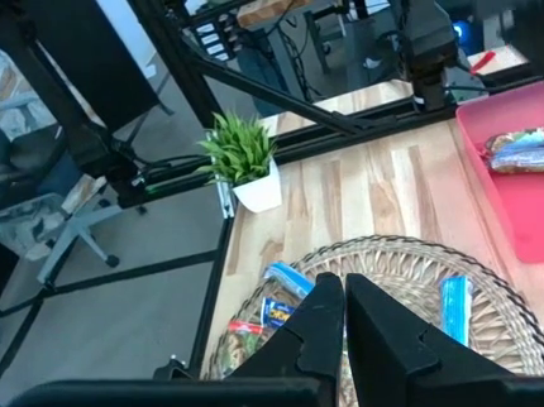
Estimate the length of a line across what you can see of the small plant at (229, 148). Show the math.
Real span ~ 10.7 cm
Edges: (200, 144), (271, 155)
Span in the image = sqrt((271 - 200)**2 + (155 - 144)**2) = 72 px
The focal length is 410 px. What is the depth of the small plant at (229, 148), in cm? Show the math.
Distance from the camera = focal length * real span / span in the image = 410 * 10.7 / 72 = 60.9 cm
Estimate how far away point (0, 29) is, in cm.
57.6
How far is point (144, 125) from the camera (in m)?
3.160
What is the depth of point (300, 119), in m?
0.821
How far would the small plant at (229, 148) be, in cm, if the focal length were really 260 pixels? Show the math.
Distance from the camera = focal length * real span / span in the image = 260 * 10.7 / 72 = 38.6 cm
